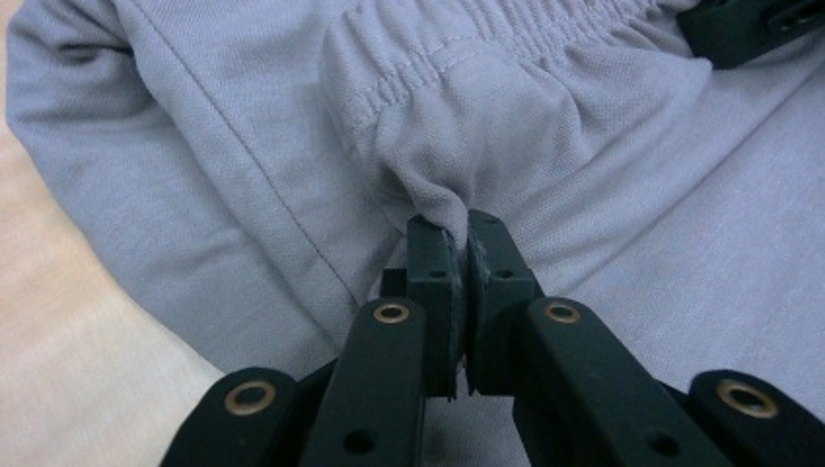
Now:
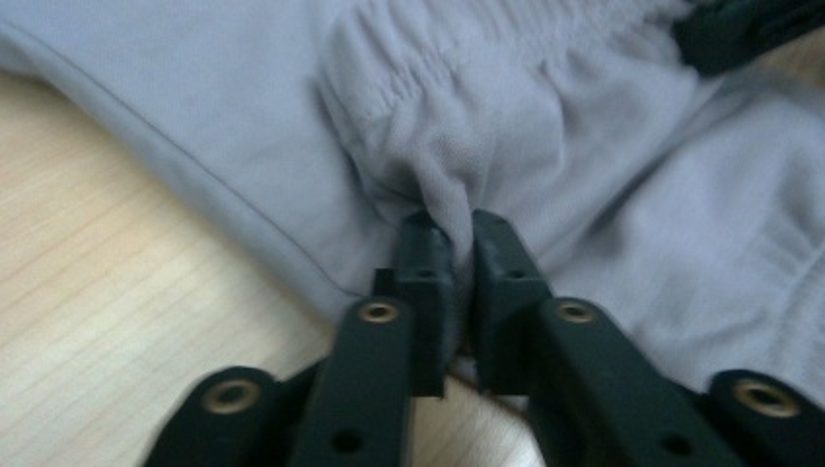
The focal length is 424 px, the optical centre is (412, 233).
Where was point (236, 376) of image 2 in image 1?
on the gripper
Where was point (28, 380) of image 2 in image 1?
out of view
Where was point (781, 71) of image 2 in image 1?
out of view
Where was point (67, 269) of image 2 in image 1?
[91, 448]
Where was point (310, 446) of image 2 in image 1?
on the gripper
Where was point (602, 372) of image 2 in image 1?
on the gripper
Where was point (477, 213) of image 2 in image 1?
moved
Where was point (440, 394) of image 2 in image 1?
on the gripper
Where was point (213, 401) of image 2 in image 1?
on the gripper
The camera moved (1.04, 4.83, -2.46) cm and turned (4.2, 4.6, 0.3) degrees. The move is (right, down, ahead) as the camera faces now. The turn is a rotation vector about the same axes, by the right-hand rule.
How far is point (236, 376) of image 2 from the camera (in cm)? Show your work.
Same point in image 1: it moves with the camera, so can't triangulate
Depth ≈ 6.1 cm
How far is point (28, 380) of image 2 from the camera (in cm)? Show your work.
Same point in image 1: out of view, so can't triangulate
Depth ≈ 10.0 cm
